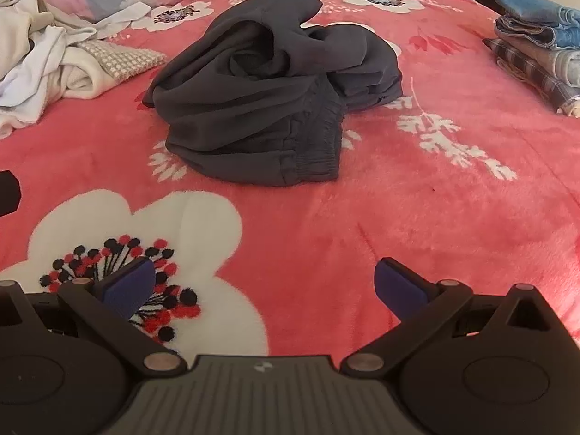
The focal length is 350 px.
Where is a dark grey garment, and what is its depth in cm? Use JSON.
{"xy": [256, 101], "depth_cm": 27.5}
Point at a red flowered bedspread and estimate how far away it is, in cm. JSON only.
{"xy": [463, 178], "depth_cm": 26.7}
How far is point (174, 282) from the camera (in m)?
0.220
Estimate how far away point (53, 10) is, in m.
0.616
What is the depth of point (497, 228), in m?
0.220
